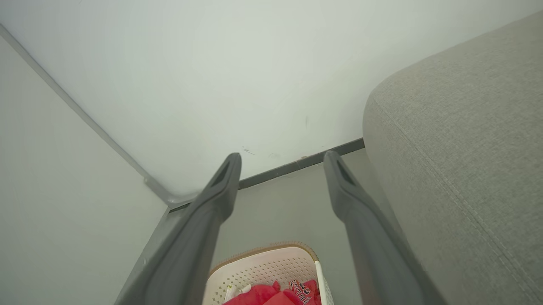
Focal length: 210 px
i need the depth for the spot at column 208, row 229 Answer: Approximately 7.6 cm
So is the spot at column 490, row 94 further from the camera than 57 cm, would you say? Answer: No
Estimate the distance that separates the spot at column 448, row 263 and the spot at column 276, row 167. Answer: Approximately 73.4 cm
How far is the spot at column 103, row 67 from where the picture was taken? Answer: Approximately 70.7 cm
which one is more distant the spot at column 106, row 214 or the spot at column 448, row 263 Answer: The spot at column 106, row 214
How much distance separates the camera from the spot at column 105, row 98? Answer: Approximately 77.9 cm
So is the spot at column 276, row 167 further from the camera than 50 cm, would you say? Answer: Yes
